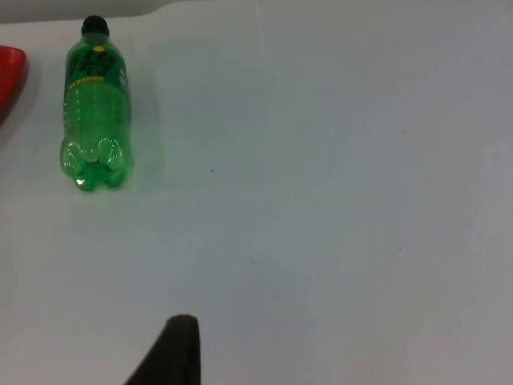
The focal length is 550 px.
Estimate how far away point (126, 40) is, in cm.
67.6
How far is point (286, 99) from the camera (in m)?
0.592
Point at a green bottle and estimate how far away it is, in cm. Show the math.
Location: (95, 147)
Edges: (64, 104), (129, 101)
Size in pixels = √((129 − 64)² + (104 − 101)²) = 65 px
Real size ≈ 6.2 cm
Depth = focal length × real size ÷ size in pixels = 550 × 6.2 ÷ 65 = 52.5 cm
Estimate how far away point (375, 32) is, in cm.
66.6
